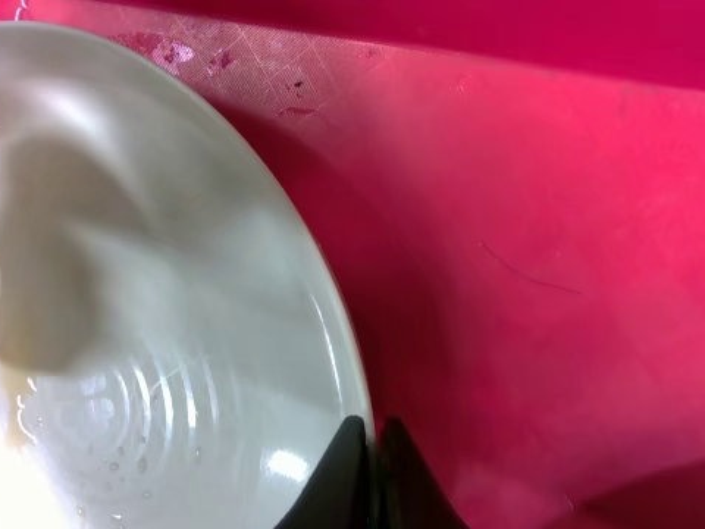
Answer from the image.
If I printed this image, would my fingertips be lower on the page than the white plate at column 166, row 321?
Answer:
Yes.
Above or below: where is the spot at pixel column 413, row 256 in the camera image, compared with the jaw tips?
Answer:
The spot at pixel column 413, row 256 appears above the jaw tips in the camera image.
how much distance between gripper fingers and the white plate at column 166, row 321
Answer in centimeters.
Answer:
6.0 cm away.
